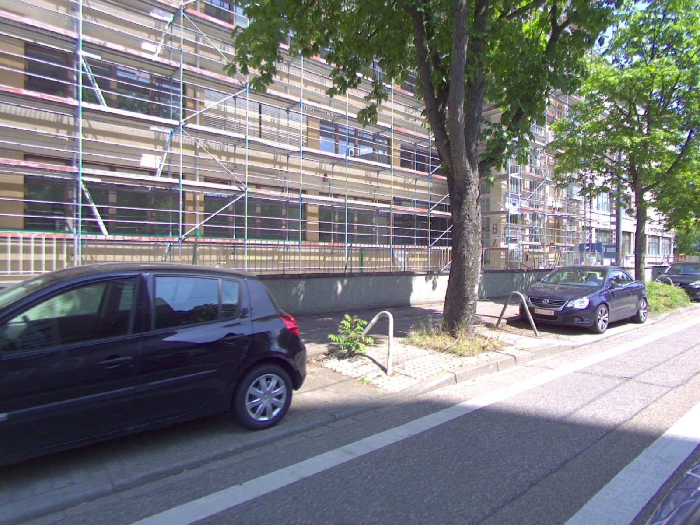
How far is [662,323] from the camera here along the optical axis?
10.4 m

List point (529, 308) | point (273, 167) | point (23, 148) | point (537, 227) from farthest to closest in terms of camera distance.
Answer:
point (537, 227)
point (273, 167)
point (23, 148)
point (529, 308)

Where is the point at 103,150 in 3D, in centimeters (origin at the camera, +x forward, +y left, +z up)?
(1521, 864, 378)

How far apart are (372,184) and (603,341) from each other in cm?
1623

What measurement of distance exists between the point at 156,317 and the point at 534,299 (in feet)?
27.7

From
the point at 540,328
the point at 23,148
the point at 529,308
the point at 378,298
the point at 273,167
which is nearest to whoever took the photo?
the point at 529,308

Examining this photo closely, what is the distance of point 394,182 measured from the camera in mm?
24773

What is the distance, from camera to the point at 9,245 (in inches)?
536

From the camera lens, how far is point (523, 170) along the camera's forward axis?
25190mm

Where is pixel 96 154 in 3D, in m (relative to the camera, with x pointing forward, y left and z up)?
(15.13, 8.85, 3.61)

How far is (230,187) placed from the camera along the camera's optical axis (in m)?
16.8

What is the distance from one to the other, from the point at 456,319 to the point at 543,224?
2550 cm

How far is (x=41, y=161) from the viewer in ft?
48.5

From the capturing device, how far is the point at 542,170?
29783mm

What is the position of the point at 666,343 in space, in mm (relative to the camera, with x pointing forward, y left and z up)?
(7849, -5719, -1413)

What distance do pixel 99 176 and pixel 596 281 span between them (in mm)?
15205

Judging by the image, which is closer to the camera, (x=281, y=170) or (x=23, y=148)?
(x=23, y=148)

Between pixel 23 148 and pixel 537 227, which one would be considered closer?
pixel 23 148

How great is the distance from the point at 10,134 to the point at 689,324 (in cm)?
1966

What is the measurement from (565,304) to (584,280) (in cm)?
224

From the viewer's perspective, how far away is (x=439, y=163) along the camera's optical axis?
7.74m

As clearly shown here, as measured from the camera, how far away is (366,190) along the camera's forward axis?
23.4m

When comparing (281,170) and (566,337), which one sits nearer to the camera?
(566,337)
